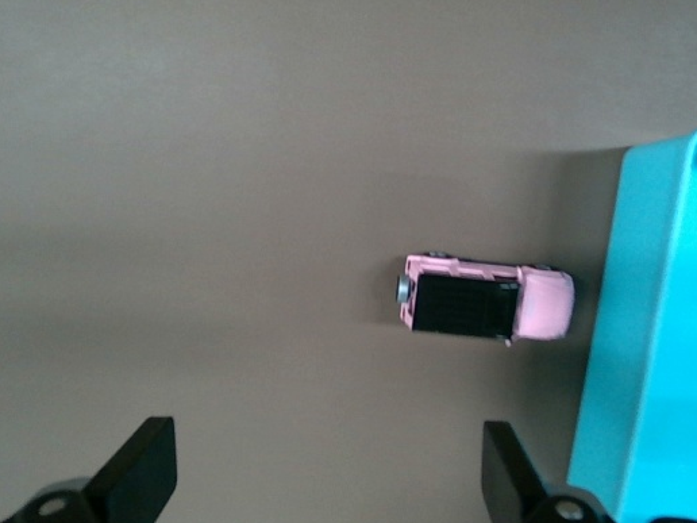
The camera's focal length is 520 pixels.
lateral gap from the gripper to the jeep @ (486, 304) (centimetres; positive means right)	9.4
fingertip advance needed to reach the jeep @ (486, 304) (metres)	0.196
